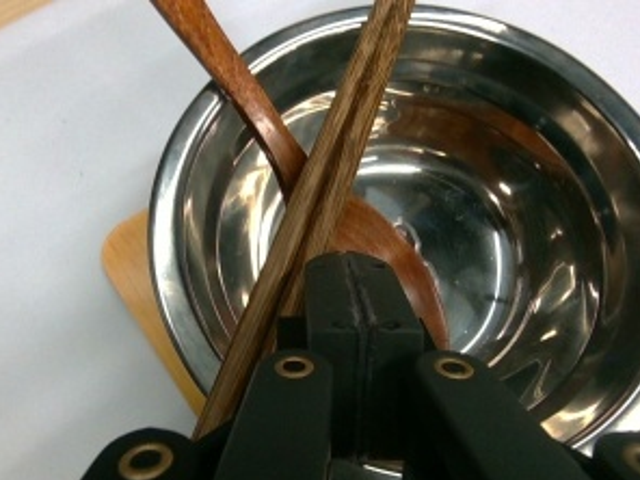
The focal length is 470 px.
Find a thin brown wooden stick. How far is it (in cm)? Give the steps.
Pixel: (329, 171)
Edge pixels: (285, 211), (331, 231)
Size in pixels = sqrt((331 - 285)**2 + (231 - 211)**2) = 50 px
Real size ~ 1.2 cm
Distance = focal length * real size / size in pixels = 470 * 1.2 / 50 = 11.3 cm
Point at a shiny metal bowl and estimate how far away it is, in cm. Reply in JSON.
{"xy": [517, 171], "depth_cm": 15.3}
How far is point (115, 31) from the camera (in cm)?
20.2
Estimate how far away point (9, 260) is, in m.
0.167
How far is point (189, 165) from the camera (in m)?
0.124
